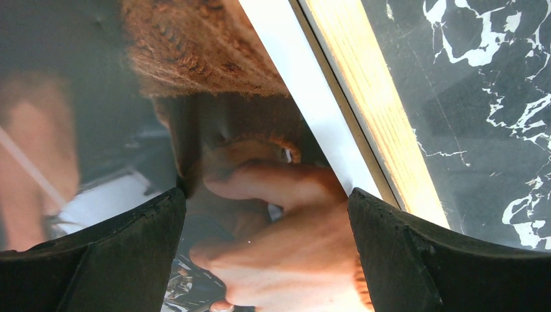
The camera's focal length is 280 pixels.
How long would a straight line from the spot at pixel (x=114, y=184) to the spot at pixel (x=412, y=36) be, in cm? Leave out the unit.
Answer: 15.6
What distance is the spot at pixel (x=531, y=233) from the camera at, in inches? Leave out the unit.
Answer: 7.1
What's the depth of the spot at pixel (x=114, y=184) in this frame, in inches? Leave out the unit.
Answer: 5.6
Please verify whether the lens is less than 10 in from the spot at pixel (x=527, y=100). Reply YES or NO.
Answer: YES
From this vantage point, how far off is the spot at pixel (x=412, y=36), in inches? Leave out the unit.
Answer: 4.6
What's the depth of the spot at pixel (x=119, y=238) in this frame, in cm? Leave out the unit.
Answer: 8.4
